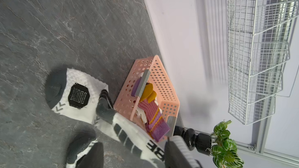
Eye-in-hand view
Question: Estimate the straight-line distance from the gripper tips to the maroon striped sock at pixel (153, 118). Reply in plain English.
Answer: The maroon striped sock at pixel (153, 118) is located 43.5 cm from the end effector's fingertips.

